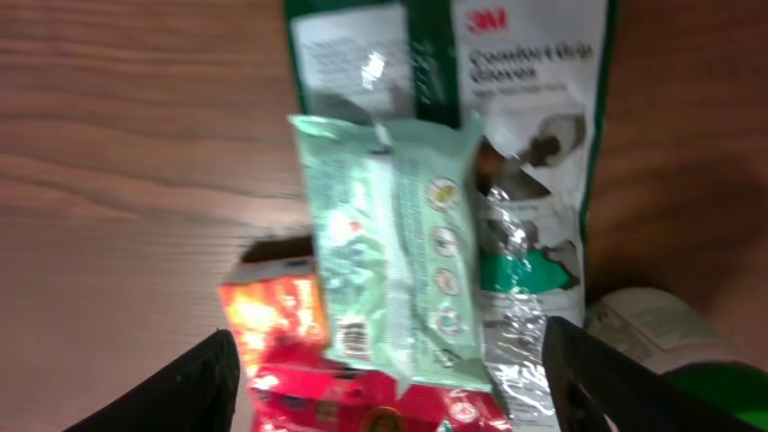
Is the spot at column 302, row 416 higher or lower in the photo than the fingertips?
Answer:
lower
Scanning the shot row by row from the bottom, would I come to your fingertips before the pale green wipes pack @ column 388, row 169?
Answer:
yes
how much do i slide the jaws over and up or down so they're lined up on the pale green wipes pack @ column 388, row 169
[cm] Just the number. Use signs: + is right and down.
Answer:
0.3, -2.3
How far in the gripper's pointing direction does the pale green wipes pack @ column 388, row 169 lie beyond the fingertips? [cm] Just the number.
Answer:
7.7
